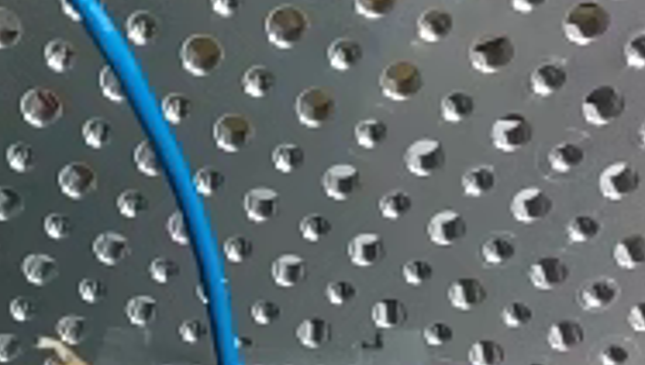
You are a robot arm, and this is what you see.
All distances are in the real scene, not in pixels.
Distance between the spot at pixel (205, 53) and the spot at pixel (291, 53) please
0.8 inches.
Find the distance between the spot at pixel (570, 98) and the spot at pixel (488, 356).
2.9 inches.
Camera-to-spot at pixel (70, 194) range?
9.6 inches.
The spot at pixel (532, 25) is how far from the camera?
8.9 inches.
